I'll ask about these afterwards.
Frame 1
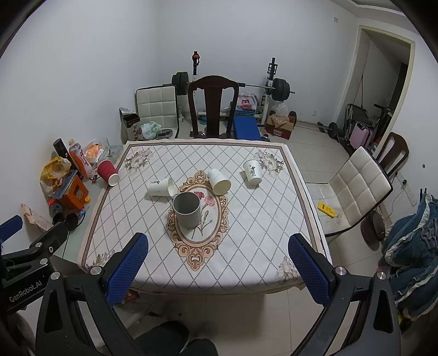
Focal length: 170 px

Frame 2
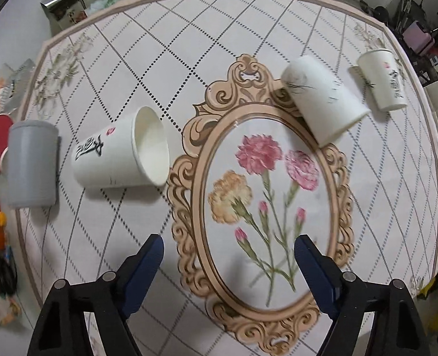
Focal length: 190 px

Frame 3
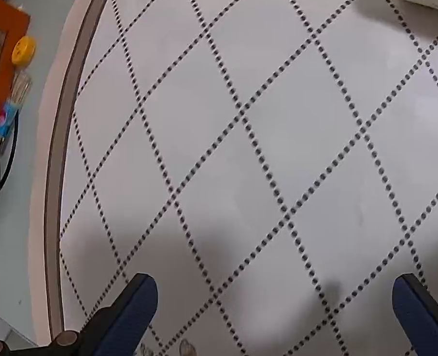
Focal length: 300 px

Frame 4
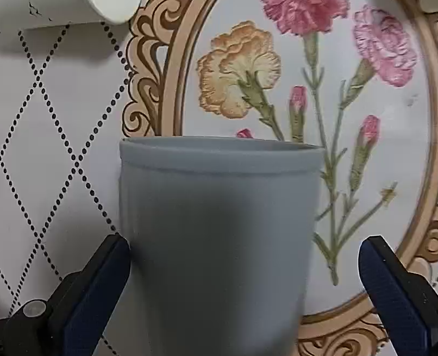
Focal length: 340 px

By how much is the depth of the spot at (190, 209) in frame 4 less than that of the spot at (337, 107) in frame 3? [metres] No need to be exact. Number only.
0.05
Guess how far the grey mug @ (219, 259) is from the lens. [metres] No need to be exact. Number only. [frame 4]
0.10
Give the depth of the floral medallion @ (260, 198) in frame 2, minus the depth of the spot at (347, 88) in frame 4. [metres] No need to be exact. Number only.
0.03
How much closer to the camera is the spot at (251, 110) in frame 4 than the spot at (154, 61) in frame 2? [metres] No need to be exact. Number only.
0.04
